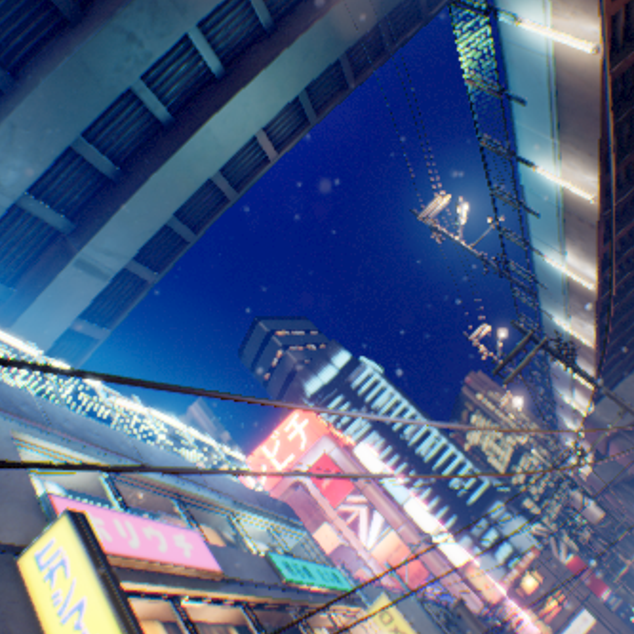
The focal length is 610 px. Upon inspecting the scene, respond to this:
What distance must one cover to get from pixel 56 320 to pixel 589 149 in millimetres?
20154

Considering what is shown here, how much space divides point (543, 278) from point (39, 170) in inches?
715

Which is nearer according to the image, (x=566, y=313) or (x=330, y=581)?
(x=330, y=581)

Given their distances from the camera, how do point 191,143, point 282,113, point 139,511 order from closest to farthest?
point 139,511 < point 191,143 < point 282,113

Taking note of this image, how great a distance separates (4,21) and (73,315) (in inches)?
442

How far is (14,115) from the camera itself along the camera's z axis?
18464 mm

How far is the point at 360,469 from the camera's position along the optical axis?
188 ft

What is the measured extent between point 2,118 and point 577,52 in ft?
54.5

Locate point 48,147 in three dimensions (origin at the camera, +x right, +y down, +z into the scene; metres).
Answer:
(-8.96, -5.73, 19.77)

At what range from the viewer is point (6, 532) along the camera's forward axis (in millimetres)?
8348

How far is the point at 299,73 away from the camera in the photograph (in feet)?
79.8

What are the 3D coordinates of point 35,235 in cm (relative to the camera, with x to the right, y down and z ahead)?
(-1091, -328, 2326)

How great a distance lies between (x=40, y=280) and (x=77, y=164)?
473 cm

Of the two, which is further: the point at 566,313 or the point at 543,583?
the point at 543,583

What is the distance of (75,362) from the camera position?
2878 cm

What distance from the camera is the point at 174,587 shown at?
11.1 m

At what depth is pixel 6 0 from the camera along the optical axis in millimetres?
17773

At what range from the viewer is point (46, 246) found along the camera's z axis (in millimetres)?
23882

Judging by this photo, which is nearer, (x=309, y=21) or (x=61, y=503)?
(x=61, y=503)

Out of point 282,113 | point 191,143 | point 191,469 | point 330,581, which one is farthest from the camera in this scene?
point 282,113

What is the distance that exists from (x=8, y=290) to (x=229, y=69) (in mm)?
12343

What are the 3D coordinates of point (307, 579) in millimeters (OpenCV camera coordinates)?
(-273, 7074, 17474)

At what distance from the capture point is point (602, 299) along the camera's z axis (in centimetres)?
2100
